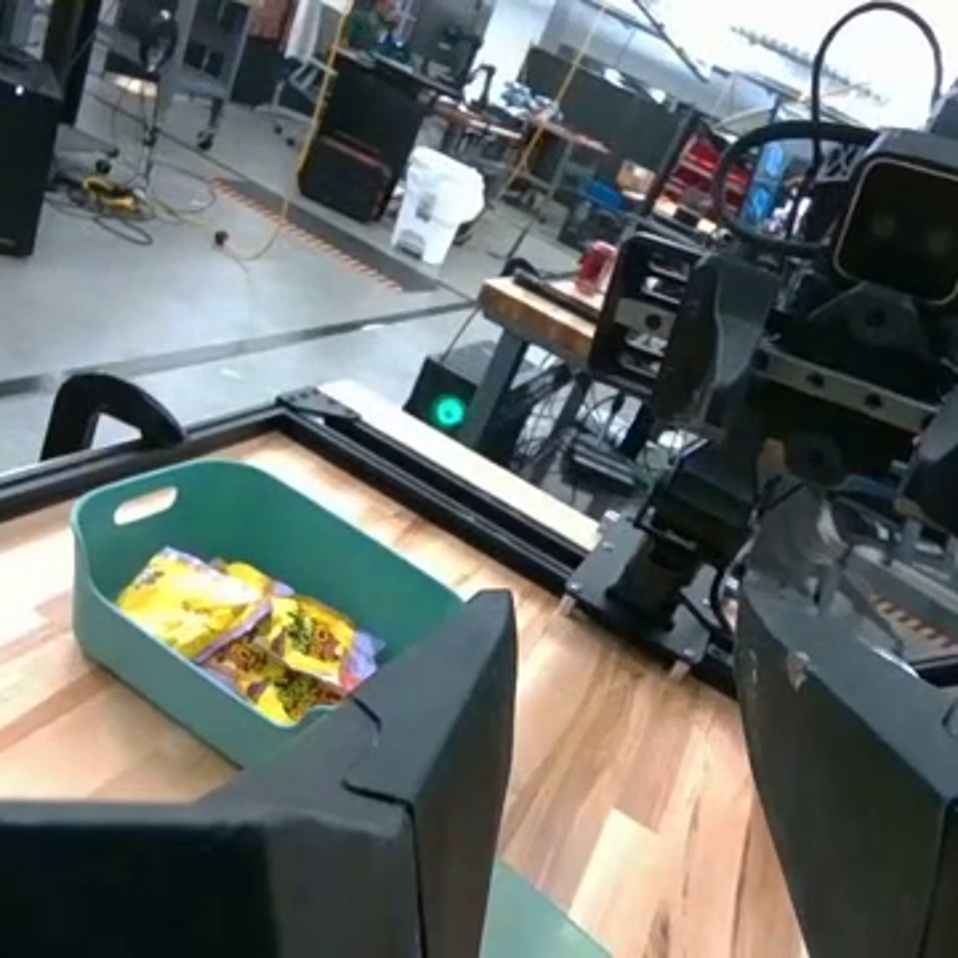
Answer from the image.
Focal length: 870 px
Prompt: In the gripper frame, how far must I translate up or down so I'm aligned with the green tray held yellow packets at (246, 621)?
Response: Down by 7.2 inches.

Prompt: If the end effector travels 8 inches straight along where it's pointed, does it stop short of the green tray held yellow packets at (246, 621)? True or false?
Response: True.

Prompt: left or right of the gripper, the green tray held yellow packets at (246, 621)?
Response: Left.

